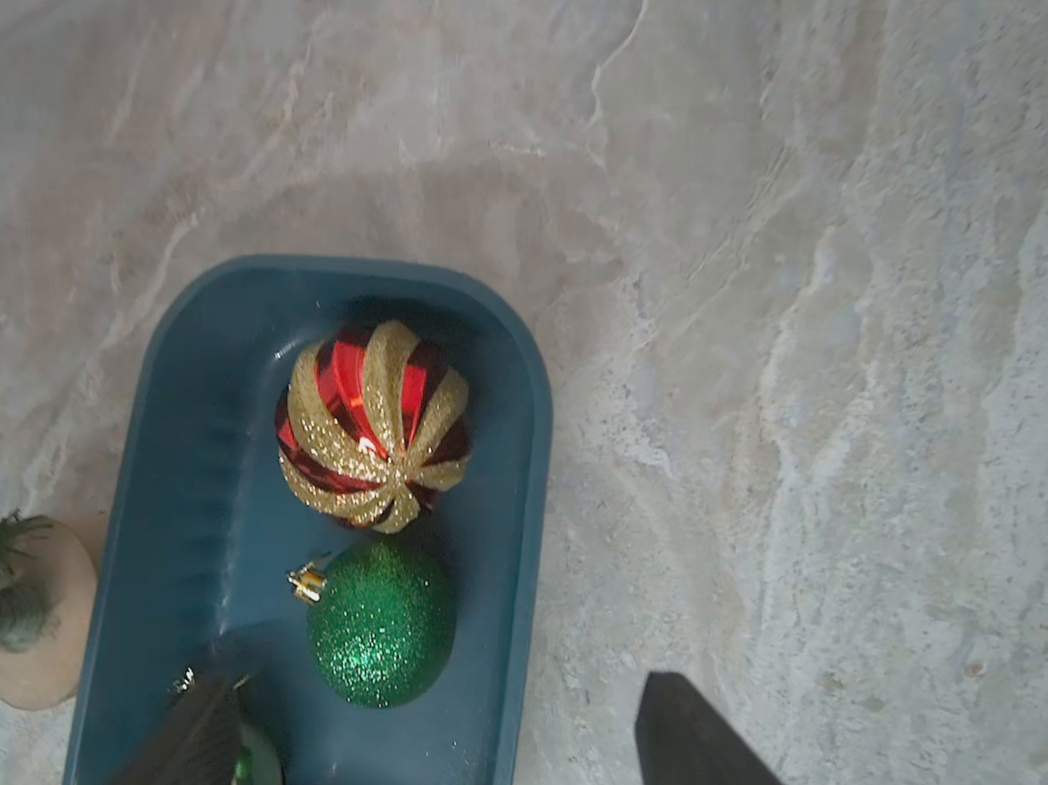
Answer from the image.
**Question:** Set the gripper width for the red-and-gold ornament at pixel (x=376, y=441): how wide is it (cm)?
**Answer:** Somewhere near 6.9 cm.

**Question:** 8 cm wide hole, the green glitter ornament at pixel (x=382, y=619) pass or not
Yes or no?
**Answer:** yes

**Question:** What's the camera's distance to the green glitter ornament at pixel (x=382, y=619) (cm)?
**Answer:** That's 21.7 cm.

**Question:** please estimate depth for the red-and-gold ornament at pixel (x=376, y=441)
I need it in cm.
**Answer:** The camera is 20.5 cm from the red-and-gold ornament at pixel (x=376, y=441).

